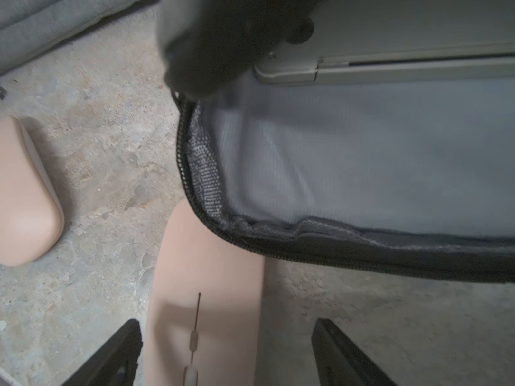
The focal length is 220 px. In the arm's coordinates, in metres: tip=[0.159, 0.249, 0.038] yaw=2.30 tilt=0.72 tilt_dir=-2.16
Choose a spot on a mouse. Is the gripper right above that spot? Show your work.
Mouse: pixel (208, 293)
Spot straight below the gripper: (233, 319)
Offset right in the image ~ -0.013 m
Offset up in the image ~ 0.010 m
Image right, in the arm's axes = (cos(yaw), sin(yaw)) = (cos(2.30), sin(2.30)) = (-0.666, 0.746)
Image up, in the arm's axes = (-sin(yaw), cos(yaw)) = (-0.746, -0.666)
Move = offset right * image right + offset up * image up = -0.013 * (-0.666, 0.746) + 0.010 * (-0.746, -0.666) = (0.001, -0.016) m
Target = tip + move = (0.159, 0.249) + (0.001, -0.016) = (0.160, 0.233) m
Length of the move = sqrt(0.001**2 + (-0.016)**2) = 0.016 m
Lined up (within 0.02 m)? 0.016 < 0.02, so yes
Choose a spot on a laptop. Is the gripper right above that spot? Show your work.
Laptop: pixel (396, 69)
Spot straight below the gripper: (233, 319)
Offset right in the image ~ 0.084 m
Offset up in the image ~ 0.114 m
Image right, in the arm's axes = (cos(yaw), sin(yaw)) = (cos(2.30), sin(2.30)) = (-0.666, 0.746)
Image up, in the arm's axes = (-sin(yaw), cos(yaw)) = (-0.746, -0.666)
Move = offset right * image right + offset up * image up = 0.084 * (-0.666, 0.746) + 0.114 * (-0.746, -0.666) = (-0.141, -0.013) m
Target = tip + move = (0.159, 0.249) + (-0.141, -0.013) = (0.018, 0.236) m
Length of the move = sqrt((-0.141)**2 + (-0.013)**2) = 0.142 m
Lined up (within 0.02 m)? 0.142 >= 0.02, so no
